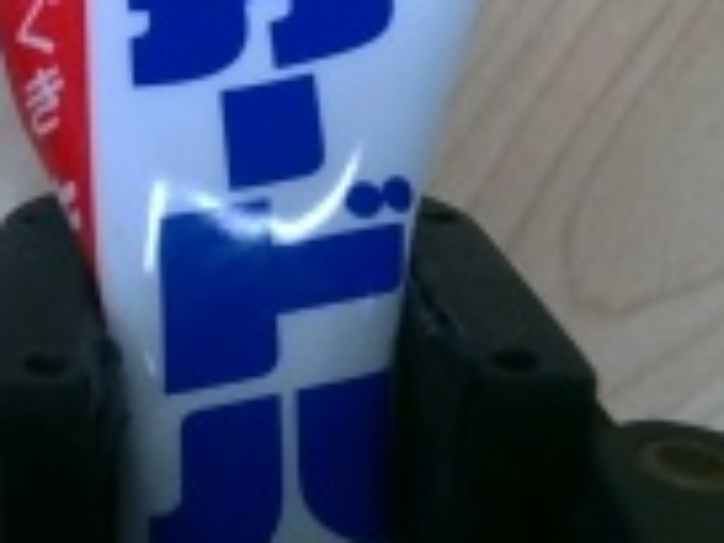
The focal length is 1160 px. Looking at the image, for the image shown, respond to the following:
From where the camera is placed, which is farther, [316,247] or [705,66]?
[705,66]

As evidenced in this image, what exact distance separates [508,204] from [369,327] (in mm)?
45

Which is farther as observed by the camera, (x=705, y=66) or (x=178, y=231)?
(x=705, y=66)

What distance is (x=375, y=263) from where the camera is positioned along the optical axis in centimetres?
8.7

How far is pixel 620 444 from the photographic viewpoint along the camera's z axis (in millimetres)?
80

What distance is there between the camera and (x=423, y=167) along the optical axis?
0.090m

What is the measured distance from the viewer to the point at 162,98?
0.082 meters

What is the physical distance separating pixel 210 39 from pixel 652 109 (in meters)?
0.064

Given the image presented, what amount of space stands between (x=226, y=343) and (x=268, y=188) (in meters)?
0.012

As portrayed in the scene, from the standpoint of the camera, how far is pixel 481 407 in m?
0.079

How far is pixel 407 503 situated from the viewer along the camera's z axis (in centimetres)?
8.8

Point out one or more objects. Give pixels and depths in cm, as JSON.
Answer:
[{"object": "tube", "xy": [258, 247], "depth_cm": 8.4}]

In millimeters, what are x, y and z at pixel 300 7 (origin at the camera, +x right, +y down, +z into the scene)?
(-5, -19, 84)

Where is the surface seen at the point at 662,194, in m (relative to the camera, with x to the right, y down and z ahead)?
(0.031, -0.008, 0.132)

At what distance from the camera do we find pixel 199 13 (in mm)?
82

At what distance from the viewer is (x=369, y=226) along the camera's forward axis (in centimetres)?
8.7
